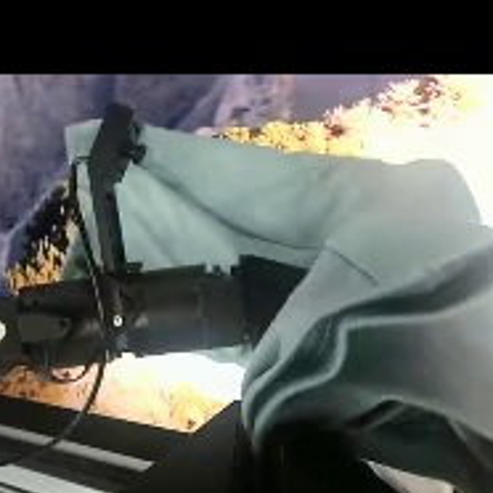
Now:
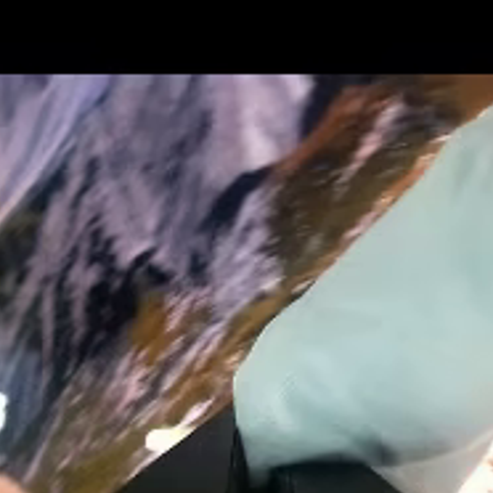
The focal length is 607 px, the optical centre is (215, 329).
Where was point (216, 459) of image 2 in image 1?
on the gripper
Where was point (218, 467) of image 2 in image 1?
on the gripper
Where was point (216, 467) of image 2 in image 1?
on the gripper
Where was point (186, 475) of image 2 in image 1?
on the gripper
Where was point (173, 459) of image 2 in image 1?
on the gripper
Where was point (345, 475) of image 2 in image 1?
on the gripper
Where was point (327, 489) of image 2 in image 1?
on the gripper
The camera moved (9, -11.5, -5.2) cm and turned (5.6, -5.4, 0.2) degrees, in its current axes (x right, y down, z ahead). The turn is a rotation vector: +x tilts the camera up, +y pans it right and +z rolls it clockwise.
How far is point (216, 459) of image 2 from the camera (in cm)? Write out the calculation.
In image 1: it moves with the camera, so can't triangulate
Estimated depth: about 12.5 cm
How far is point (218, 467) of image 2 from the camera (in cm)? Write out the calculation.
In image 1: it moves with the camera, so can't triangulate
Estimated depth: about 12.3 cm
